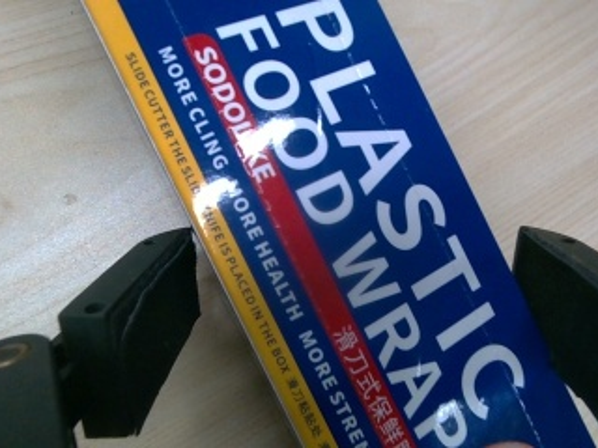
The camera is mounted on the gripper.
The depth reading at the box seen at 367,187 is 6.6 cm.
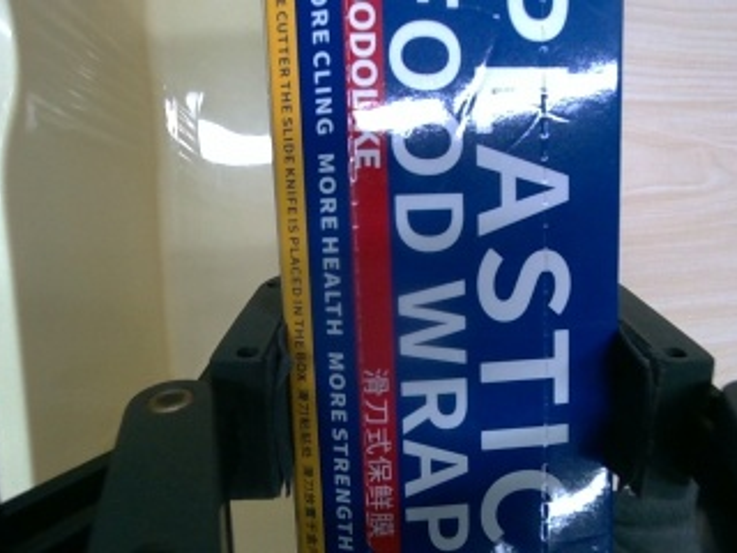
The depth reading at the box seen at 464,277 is 7.5 cm.
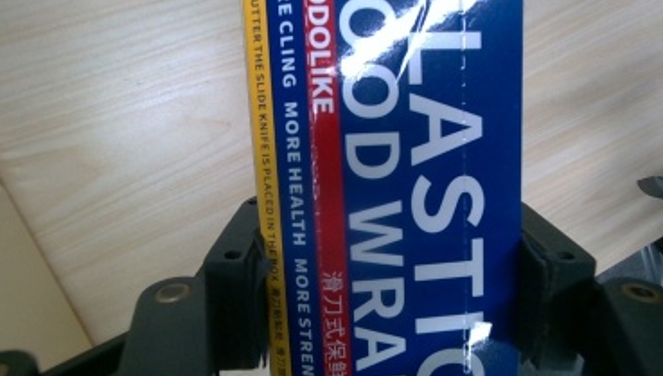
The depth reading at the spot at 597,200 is 33.6 cm.
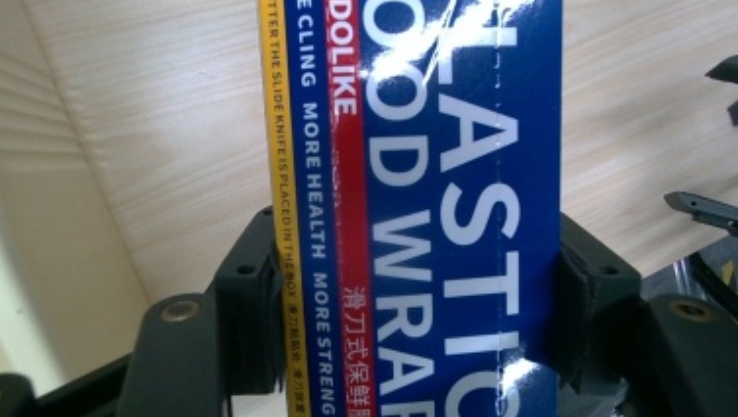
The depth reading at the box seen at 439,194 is 7.4 cm.
